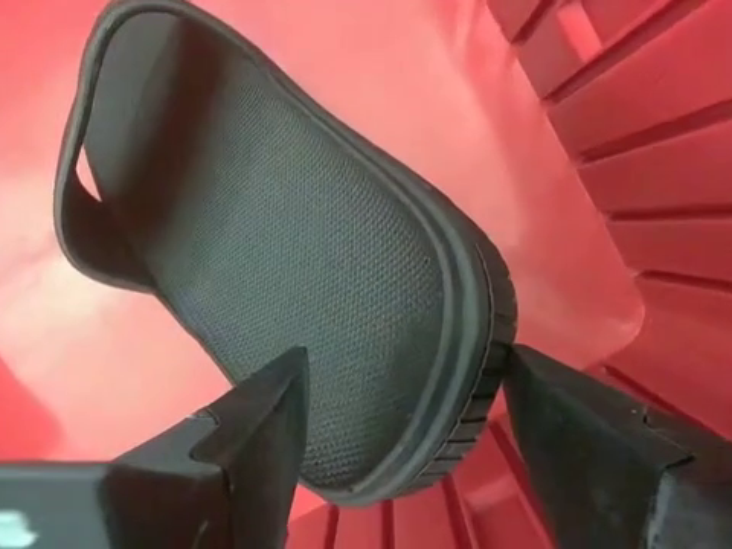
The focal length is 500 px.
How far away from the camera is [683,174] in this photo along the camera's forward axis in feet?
0.581

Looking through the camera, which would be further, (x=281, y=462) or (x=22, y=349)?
(x=22, y=349)

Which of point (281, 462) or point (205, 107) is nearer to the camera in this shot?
point (281, 462)

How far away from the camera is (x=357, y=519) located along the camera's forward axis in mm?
244

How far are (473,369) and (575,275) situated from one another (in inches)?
7.18

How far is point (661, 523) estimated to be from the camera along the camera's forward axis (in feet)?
0.195

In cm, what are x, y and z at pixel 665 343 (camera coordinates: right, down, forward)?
(14.4, 3.3, 23.8)

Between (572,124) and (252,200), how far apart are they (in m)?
0.158

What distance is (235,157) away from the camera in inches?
7.07

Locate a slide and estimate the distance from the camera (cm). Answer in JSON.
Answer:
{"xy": [284, 290], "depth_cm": 16.4}

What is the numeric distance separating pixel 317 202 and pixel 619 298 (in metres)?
0.186

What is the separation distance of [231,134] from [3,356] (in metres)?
0.211

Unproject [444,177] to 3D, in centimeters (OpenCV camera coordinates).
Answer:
(4.1, -5.1, 26.1)

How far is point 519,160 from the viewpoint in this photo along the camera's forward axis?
0.259 meters

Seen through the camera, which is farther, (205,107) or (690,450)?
(205,107)

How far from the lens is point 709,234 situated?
0.591 ft

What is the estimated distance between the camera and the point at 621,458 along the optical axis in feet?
0.218

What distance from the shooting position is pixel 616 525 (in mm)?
68
